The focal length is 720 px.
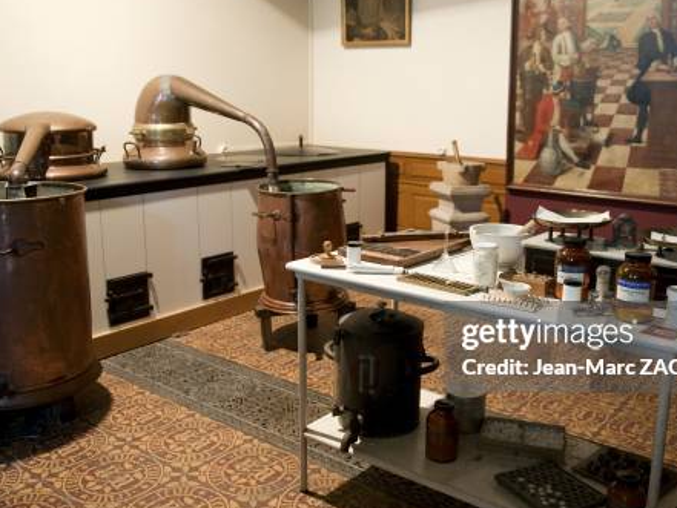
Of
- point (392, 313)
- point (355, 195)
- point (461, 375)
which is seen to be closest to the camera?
point (392, 313)

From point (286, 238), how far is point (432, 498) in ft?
5.43

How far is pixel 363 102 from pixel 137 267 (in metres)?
2.48

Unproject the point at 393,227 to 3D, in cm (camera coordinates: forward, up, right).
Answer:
(561, 20, 43)

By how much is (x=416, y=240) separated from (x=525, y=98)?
2117mm

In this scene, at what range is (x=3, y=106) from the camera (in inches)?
161

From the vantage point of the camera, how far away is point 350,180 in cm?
507

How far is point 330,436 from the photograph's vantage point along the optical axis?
2526 millimetres

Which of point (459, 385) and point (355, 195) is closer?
point (459, 385)

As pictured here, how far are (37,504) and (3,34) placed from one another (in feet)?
8.83

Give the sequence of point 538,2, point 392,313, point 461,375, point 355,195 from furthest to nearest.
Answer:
point 355,195
point 538,2
point 461,375
point 392,313

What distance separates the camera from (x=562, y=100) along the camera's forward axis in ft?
14.2

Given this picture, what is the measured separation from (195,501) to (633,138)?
306 centimetres

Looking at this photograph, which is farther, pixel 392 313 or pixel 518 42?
pixel 518 42

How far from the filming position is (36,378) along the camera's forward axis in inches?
114

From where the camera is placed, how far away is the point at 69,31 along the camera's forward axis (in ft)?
14.1

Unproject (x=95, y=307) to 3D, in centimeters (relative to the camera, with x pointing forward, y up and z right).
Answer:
(370, -27, -123)

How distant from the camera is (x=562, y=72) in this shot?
169 inches

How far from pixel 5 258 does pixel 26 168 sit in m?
0.43

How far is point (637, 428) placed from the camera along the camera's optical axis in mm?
3026

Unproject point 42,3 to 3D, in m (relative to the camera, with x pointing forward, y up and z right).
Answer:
(4.16, 1.43, -1.70)

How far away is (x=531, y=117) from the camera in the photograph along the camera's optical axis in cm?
449

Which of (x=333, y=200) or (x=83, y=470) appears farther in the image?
(x=333, y=200)
